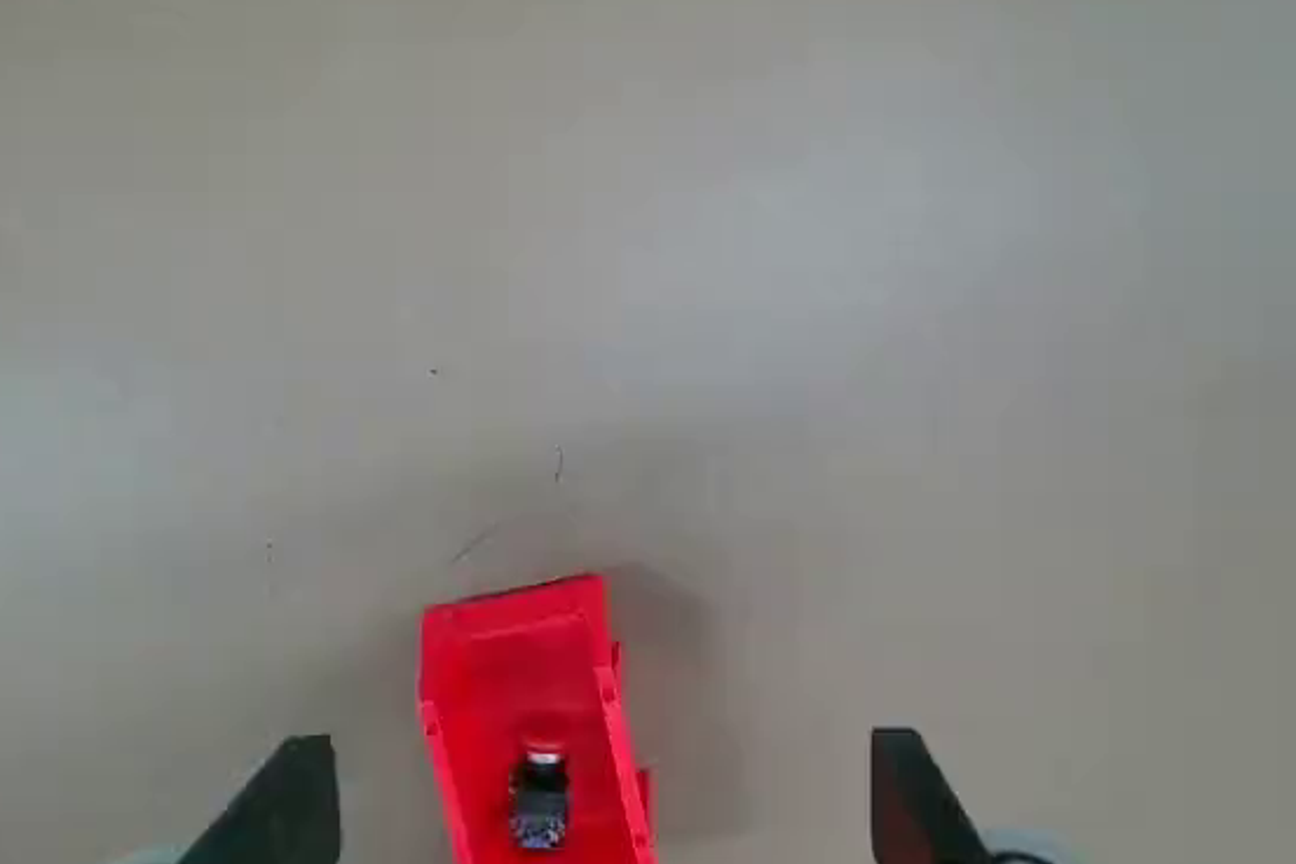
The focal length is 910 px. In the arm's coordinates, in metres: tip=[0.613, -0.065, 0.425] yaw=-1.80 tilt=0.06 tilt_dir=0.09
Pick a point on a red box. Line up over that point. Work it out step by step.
Red box: pixel (514, 663)
Going straight down, the gripper lands at: (662, 467)
Gap right in the picture ≈ -0.095 m
Gap up in the picture ≈ -0.125 m
Picture right, in the arm's axes = (cos(yaw), sin(yaw)) = (cos(-1.80), sin(-1.80)) = (-0.227, -0.974)
Picture up, in the arm's axes = (-sin(yaw), cos(yaw)) = (0.974, -0.227)
Move = gap right × picture right + gap up × picture up = -0.095 × (-0.227, -0.974) + (-0.125) × (0.974, -0.227) = (-0.100, 0.121) m
Goal = tip + move = (0.613, -0.065) + (-0.100, 0.121) = (0.513, 0.056) m
Distance to move = √((-0.100)² + 0.121²) = 0.157 m
Lined up to begin with (within 0.02 m)? 0.157 ≥ 0.02, so no
